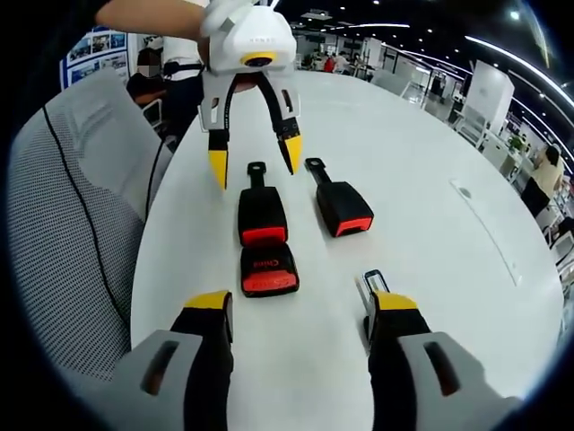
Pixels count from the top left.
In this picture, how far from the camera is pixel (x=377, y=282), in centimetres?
18.0 cm
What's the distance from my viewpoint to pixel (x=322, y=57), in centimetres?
340.3 cm
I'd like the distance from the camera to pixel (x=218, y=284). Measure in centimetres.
17.1 cm
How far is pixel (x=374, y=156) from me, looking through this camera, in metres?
0.352 m
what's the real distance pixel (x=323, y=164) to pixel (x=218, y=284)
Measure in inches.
9.2 in
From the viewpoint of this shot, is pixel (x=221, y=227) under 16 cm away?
no
